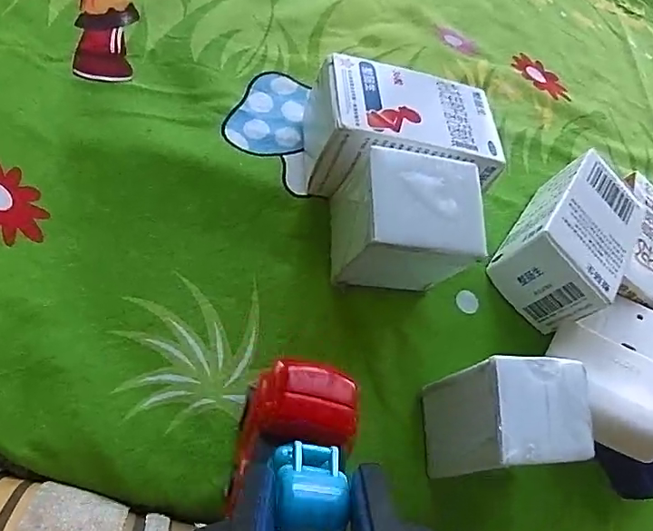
What's the as-the-crow-flies distance from the point at (238, 206) to the point at (278, 191)? Report lengths in mm. Roughly is fine. Tell me briefly.
Answer: Around 17 mm, point to point.
How much greater is the camera distance to the point at (550, 139) than to the point at (238, 206)? Report lengths in mm. Roughly is fine. Tell me briefly.
Answer: Around 80 mm deeper.
In this picture, how far from the camera is the point at (203, 254)? Report lengths in mm. Roughly is fine. Tell me briefly.
Answer: Maybe 193 mm.
